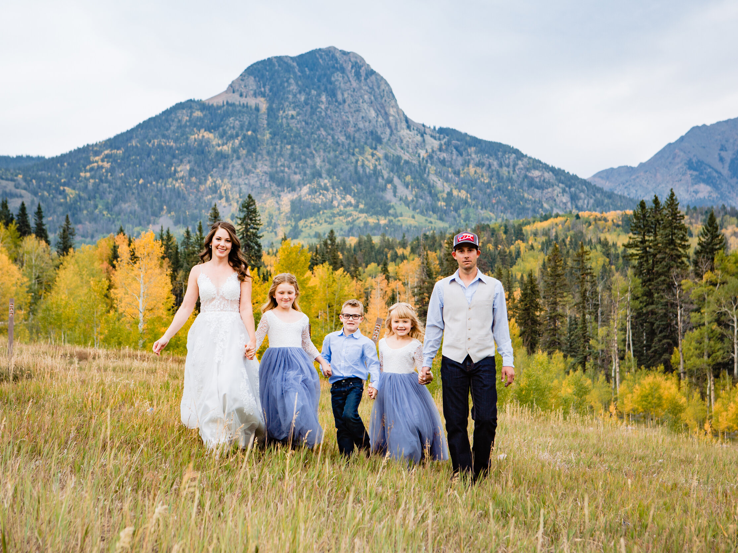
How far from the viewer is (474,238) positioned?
4.63 metres

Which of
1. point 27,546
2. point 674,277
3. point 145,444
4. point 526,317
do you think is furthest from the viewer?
point 526,317

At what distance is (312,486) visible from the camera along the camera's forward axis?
10.4ft

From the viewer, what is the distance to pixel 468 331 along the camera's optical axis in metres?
4.46

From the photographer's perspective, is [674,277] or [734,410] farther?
[674,277]

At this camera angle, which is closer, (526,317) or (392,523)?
(392,523)

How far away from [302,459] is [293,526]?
1531 millimetres

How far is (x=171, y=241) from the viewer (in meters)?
62.0

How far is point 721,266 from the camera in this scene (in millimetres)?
36175

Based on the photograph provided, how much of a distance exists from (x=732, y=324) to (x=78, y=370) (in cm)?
4157

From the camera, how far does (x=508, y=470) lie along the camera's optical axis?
4641 millimetres

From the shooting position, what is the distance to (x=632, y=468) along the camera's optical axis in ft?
19.4

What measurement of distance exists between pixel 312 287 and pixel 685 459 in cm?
1847

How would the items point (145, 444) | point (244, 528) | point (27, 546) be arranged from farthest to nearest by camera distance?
point (145, 444), point (244, 528), point (27, 546)

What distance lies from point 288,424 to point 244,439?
478mm

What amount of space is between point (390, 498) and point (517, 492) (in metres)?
1.32

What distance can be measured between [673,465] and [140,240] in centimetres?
3381

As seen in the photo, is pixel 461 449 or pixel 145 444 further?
pixel 461 449

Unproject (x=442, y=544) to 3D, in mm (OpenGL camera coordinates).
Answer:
(400, -1474, -2426)

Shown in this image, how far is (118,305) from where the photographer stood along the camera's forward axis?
3252 centimetres

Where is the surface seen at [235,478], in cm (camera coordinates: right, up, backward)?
(-96, -145, -312)

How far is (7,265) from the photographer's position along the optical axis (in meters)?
37.1

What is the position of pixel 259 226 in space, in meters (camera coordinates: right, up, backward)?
(-9.46, 4.30, -37.53)
